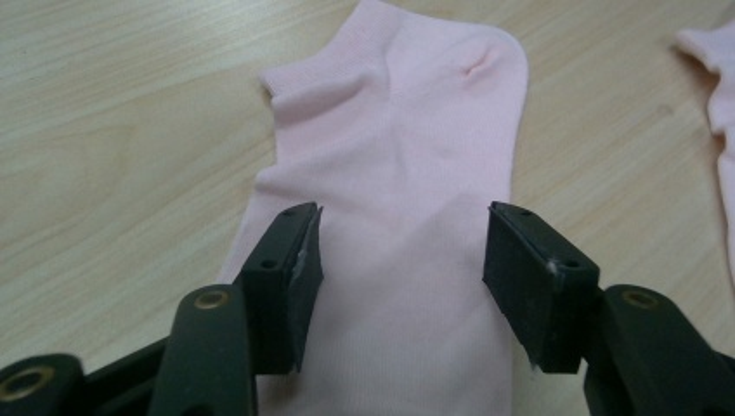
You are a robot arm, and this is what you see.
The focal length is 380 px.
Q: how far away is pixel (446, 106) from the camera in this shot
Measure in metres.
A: 0.139 m
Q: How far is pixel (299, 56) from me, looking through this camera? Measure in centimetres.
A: 14.6 cm
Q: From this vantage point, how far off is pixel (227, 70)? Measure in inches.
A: 5.6 in
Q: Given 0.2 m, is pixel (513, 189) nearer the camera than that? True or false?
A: true
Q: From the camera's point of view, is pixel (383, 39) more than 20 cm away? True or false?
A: false
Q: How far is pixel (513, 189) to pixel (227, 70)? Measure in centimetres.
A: 11.3 cm
